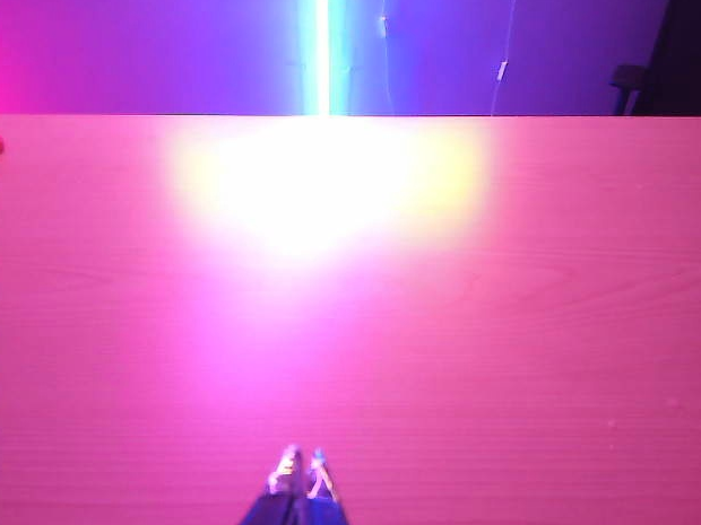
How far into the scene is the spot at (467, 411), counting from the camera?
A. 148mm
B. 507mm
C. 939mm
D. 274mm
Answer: D
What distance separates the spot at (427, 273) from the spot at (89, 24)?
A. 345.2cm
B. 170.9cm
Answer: B
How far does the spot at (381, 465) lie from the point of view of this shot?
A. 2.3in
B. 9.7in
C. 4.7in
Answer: B
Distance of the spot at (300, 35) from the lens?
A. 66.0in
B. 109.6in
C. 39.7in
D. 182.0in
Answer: A
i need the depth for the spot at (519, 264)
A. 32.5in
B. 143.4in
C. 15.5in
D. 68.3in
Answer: C
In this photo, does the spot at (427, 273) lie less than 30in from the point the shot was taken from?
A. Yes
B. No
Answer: A
